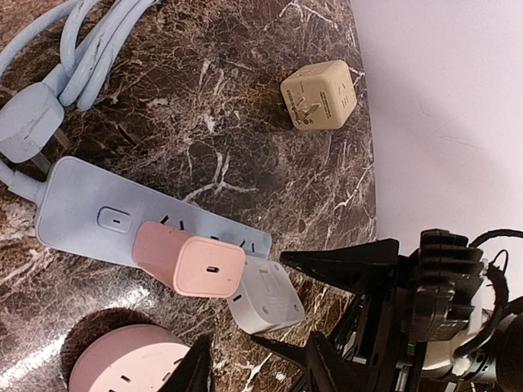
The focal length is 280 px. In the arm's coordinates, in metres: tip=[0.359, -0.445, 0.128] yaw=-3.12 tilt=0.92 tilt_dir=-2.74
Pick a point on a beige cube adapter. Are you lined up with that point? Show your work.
Beige cube adapter: at (319, 93)
Spot straight below the gripper: (127, 271)
Offset right in the picture ≈ 0.166 m
Offset up in the picture ≈ 0.129 m
Picture right, in the arm's axes = (cos(yaw), sin(yaw)) = (cos(-3.12), sin(-3.12)) = (-1.000, -0.022)
Picture up, in the arm's axes = (-sin(yaw), cos(yaw)) = (0.022, -1.000)
Move = offset right × picture right + offset up × picture up = 0.166 × (-1.000, -0.022) + 0.129 × (0.022, -1.000) = (-0.163, -0.133) m
Goal = tip + move = (0.359, -0.445) + (-0.163, -0.133) = (0.196, -0.578) m
Length of the move = √((-0.163)² + (-0.133)²) = 0.210 m
Lined up (within 0.02 m)? 0.210 ≥ 0.02, so no
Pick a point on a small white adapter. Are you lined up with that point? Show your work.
Small white adapter: at (265, 304)
Spot straight below the gripper: (127, 271)
Offset right in the picture ≈ 0.057 m
Offset up in the picture ≈ -0.020 m
Picture right, in the arm's axes = (cos(yaw), sin(yaw)) = (cos(-3.12), sin(-3.12)) = (-1.000, -0.022)
Picture up, in the arm's axes = (-sin(yaw), cos(yaw)) = (0.022, -1.000)
Move = offset right × picture right + offset up × picture up = 0.057 × (-1.000, -0.022) + (-0.020) × (0.022, -1.000) = (-0.057, 0.019) m
Goal = tip + move = (0.359, -0.445) + (-0.057, 0.019) = (0.302, -0.426) m
Length of the move = √((-0.057)² + 0.019²) = 0.060 m
Lined up (within 0.02 m)? 0.060 ≥ 0.02, so no
